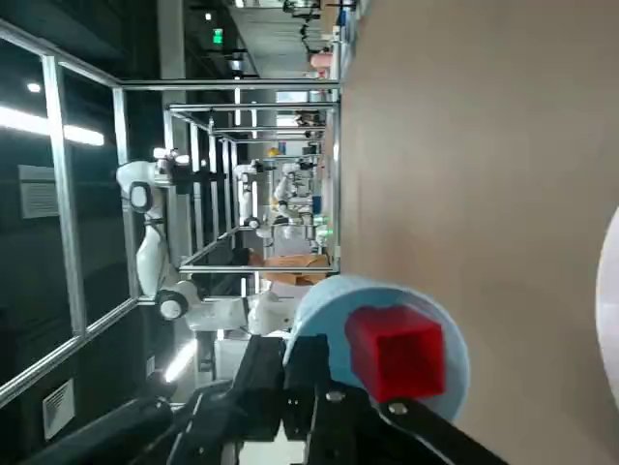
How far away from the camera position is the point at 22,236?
339.9cm

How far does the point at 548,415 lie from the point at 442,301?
224 millimetres

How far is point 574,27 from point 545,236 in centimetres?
13.8

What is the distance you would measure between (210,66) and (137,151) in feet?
8.70

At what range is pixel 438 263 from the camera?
1.634 feet

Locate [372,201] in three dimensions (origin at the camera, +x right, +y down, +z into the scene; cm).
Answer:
(16.4, -9.4, 102.2)

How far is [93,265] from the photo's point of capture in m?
4.34

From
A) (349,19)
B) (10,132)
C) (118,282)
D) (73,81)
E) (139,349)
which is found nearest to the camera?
(349,19)

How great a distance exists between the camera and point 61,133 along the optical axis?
1558mm

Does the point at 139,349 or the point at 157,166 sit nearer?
the point at 157,166

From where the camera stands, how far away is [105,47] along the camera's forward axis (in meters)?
4.62

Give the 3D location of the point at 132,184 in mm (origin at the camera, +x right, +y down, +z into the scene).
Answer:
(-585, -169, 1214)

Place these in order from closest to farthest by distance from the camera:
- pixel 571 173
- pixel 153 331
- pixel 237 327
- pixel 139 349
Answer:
pixel 571 173 < pixel 237 327 < pixel 139 349 < pixel 153 331

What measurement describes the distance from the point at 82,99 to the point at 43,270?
2039 millimetres

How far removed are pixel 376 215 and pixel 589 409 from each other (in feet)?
2.50

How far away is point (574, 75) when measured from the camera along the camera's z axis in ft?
0.78

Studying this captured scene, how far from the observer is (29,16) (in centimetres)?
375.1

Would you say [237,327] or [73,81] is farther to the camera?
[73,81]

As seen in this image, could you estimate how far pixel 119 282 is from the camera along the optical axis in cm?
481.8

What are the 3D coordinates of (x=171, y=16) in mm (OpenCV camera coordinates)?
(-2206, -3436, 5808)

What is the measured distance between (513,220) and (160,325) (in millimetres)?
6000

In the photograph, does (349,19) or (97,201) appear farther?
(97,201)

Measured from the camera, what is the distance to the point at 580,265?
0.769ft
